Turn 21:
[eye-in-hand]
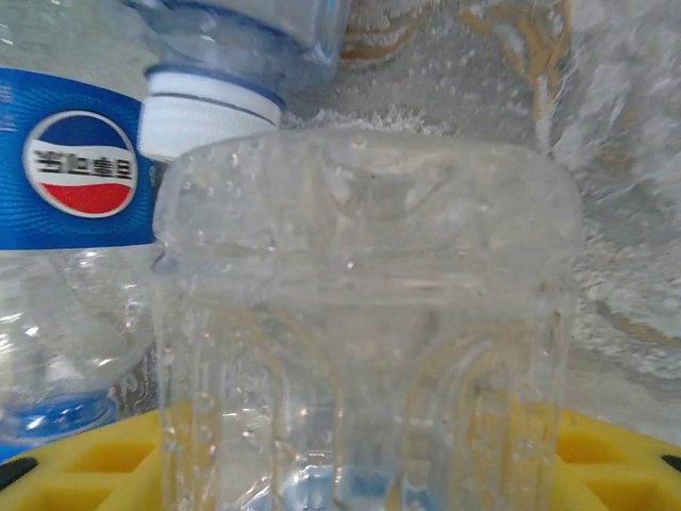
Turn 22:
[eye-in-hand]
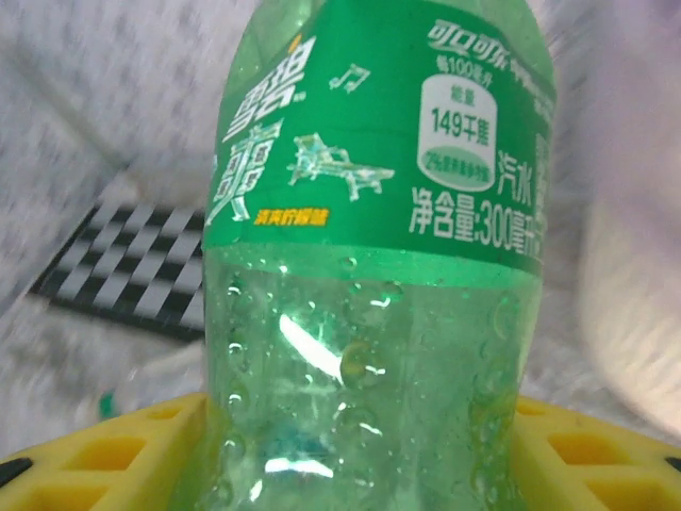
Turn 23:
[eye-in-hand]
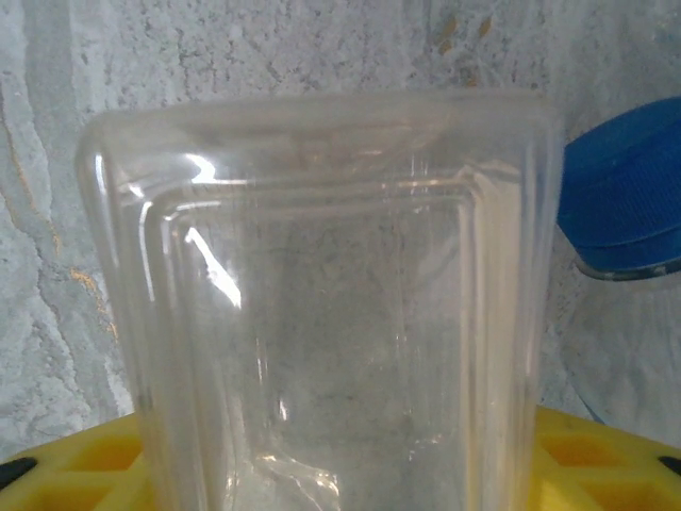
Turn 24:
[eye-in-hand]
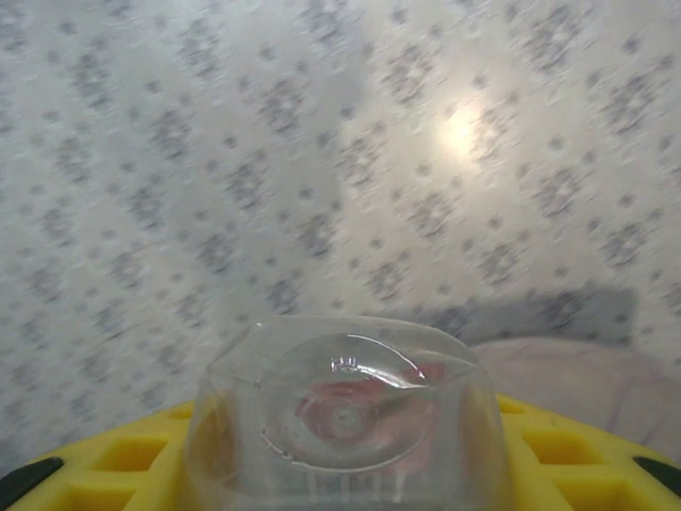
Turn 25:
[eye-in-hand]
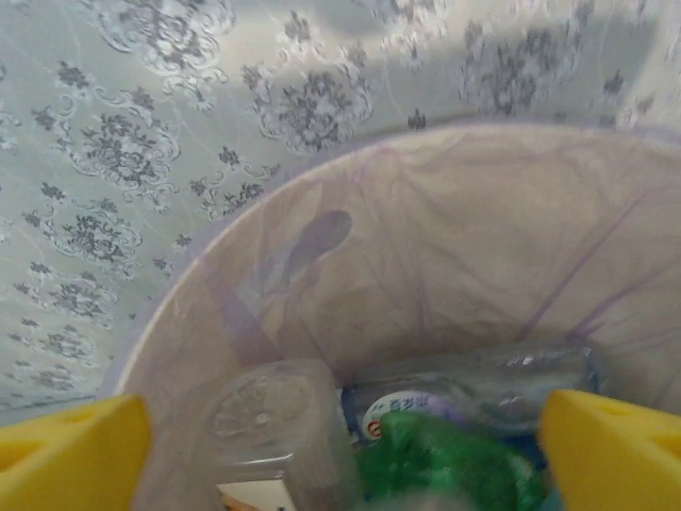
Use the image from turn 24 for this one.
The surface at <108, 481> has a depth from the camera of 5.8cm.
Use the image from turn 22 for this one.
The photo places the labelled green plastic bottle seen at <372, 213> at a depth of 6.2cm.
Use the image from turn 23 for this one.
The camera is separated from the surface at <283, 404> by 11.3cm.
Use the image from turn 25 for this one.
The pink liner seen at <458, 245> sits 25.2cm from the camera.
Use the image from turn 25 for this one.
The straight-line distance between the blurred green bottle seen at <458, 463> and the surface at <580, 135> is 17.2cm.
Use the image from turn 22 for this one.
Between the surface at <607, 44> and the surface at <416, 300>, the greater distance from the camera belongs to the surface at <607, 44>.
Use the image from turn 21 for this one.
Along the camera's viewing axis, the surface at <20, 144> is 9.5cm out.
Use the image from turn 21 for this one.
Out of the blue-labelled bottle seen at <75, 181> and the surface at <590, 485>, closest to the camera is the surface at <590, 485>.
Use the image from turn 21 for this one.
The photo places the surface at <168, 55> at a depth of 8.8cm.
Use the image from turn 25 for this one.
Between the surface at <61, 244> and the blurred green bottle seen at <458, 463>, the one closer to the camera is the blurred green bottle seen at <458, 463>.
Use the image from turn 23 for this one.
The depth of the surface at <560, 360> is 11.7cm.
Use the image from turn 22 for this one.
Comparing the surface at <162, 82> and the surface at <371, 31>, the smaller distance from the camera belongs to the surface at <371, 31>.
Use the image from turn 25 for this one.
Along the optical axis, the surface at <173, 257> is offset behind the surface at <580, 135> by 13.4cm.
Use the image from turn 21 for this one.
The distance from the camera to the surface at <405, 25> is 11.2cm.
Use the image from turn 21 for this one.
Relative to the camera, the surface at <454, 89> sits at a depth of 10.8cm.
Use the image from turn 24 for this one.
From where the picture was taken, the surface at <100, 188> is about 43.7cm away.
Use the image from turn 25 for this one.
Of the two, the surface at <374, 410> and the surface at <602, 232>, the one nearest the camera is the surface at <602, 232>.
